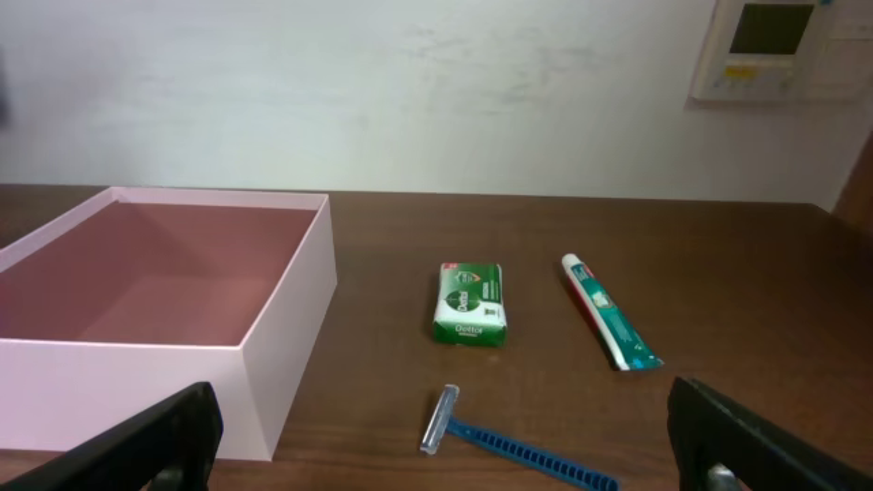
Operator: Suppose a hand passes sideways just in front of the lens, blocking the toothpaste tube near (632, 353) earlier than the green soap pack. From which side, left or right, did it enter?
Robot: right
Operator: In a left-right mirrored copy of the photo, which side of the green soap pack is the toothpaste tube on, right or left?
Robot: left
